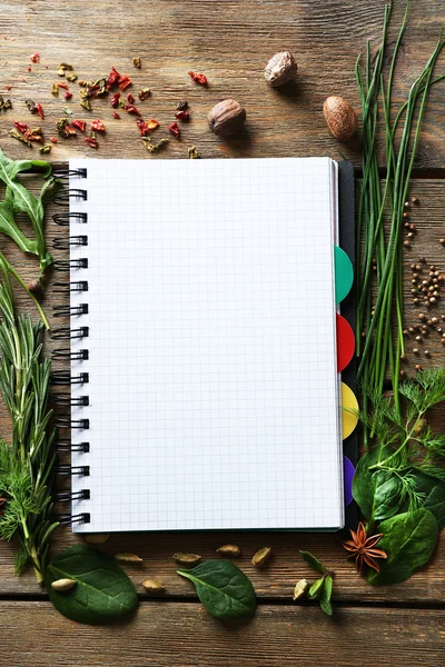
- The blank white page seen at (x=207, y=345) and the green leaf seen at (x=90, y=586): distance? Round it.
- 15 centimeters.
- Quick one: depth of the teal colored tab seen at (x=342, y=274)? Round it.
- 55 centimeters.
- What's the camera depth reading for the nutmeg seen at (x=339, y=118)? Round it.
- 55 centimeters.
